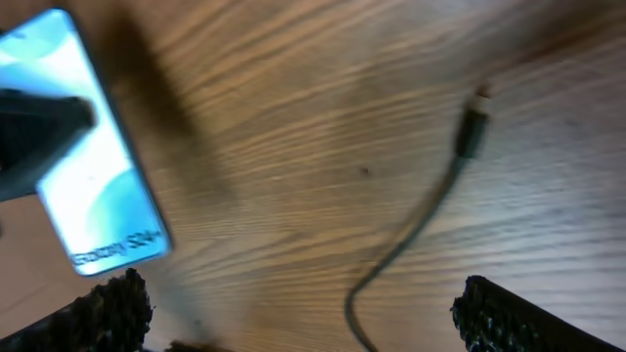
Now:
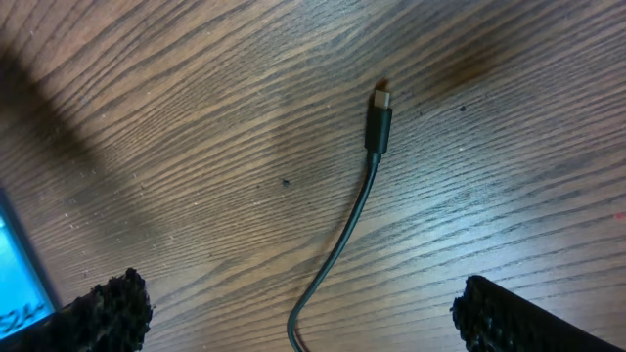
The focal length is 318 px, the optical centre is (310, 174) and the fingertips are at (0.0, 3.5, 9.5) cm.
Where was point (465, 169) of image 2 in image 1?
[561, 186]
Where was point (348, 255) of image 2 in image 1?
[416, 249]
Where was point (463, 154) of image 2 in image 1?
[562, 170]
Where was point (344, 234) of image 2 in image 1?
[415, 228]
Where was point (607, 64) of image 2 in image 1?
out of view
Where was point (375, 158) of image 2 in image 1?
[460, 162]
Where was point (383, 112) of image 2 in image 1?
[477, 119]
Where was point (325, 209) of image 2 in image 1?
[400, 202]
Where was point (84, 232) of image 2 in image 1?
[176, 187]
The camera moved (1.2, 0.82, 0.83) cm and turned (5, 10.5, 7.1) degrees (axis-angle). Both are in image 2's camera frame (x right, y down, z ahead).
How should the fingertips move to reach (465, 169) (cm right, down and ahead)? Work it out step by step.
Same point in image 1: (561, 186)
Lens distortion: small
Without the rotation = (561, 186) rotated by (-5, -10.5, -7.1) degrees = (479, 187)
Shift in y = 187 − 169 = 18 px
Pixels from centre = 187 − 174 = 13 px
Depth = (focal length × move down − pixels from centre × move ahead) / shift = (318 × 0.82 − 13 × 0.83) / 18 = (260.76 − 10.79) / 18 = 249.97 / 18 = 13.9 cm
Right of the camera = (x − centre x) × depth / focal length = (465 − 310) × 13.9 / 318 = 6.8 cm
Down from the camera = (y − centre y) × depth / focal length = (169 − 174) × 13.9 / 318 = -0.2 cm
Offset = (right, down, depth) − fingertips = (6.8, -0.2, 13.9) − (0.0, 3.5, 9.5) = (6.8, -3.7, 4.4) cm
Is that point where the fingertips would close? no
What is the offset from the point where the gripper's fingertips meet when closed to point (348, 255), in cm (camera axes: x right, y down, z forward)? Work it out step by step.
Same point in image 1: (416, 249)
Lens distortion: small
Without the rotation = (416, 249) rotated by (-5, -10.5, -7.1) degrees = (366, 265)
Shift in x = 366 − 348 = 18 px
Pixels from centre = 366 − 310 = 56 px
Depth = (focal length × move right − pixels from centre × move ahead) / shift = (318 × 1.2 − 56 × 0.83) / 18 = (381.6 − 46.48) / 18 = 335.12 / 18 = 18.6 cm
Right of the camera = (x − centre x) × depth / focal length = (348 − 310) × 18.6 / 318 = 2.2 cm
Down from the camera = (y − centre y) × depth / focal length = (255 − 174) × 18.6 / 318 = 4.7 cm
Offset = (right, down, depth) − fingertips = (2.2, 4.7, 18.6) − (0.0, 3.5, 9.5) = (2.2, 1.2, 9.1) cm
Is that point where the fingertips would close? no
